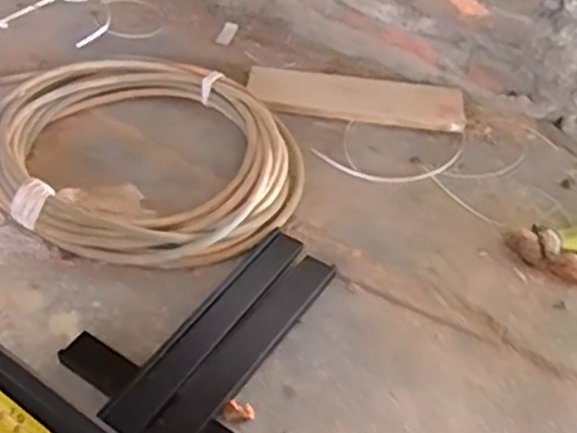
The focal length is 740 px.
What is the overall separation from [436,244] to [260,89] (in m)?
0.395

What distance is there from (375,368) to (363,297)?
0.343 ft

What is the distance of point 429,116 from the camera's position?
1201mm

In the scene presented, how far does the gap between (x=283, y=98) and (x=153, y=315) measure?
18.63 inches

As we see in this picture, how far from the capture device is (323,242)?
39.66 inches

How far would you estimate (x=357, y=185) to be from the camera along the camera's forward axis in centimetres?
110.3

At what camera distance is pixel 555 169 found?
117.0cm

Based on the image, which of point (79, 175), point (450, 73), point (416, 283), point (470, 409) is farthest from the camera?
point (450, 73)

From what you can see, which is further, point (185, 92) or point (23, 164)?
point (185, 92)

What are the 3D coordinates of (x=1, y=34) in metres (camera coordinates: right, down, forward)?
(-0.506, -0.321, 1.259)

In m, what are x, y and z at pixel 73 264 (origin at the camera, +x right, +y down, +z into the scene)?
(-0.273, 0.062, 0.923)

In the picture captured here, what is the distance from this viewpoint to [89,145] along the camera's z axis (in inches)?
43.40

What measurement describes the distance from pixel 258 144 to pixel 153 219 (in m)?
0.198

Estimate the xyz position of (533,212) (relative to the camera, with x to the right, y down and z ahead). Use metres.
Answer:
(0.344, -0.007, 1.089)

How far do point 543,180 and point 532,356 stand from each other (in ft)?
1.086

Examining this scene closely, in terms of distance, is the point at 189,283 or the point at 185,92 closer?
the point at 189,283

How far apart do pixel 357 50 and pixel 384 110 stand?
6.24 inches

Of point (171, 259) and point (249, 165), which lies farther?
point (249, 165)

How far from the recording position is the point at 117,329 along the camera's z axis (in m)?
0.888

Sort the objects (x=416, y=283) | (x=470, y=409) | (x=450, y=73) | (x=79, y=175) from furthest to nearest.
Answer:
(x=450, y=73) > (x=79, y=175) > (x=416, y=283) > (x=470, y=409)

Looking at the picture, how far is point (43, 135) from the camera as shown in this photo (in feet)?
3.568

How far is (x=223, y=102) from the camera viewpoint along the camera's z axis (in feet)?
3.786

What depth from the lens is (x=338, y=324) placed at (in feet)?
2.991
